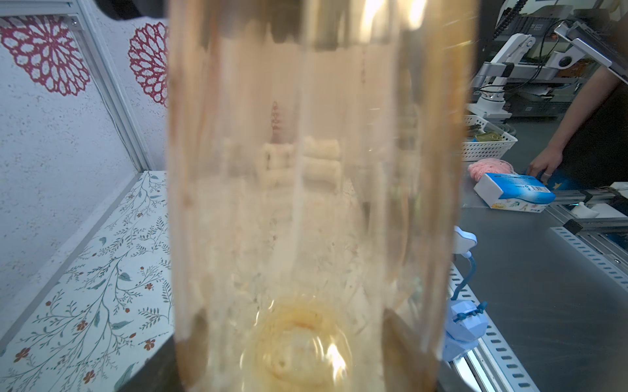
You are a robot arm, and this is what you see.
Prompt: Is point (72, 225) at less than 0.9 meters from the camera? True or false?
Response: True.

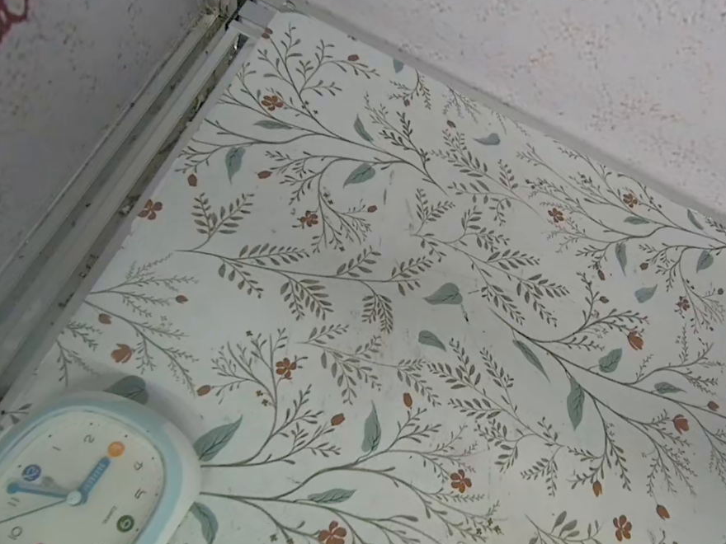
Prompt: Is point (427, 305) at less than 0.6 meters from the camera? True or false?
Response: True.

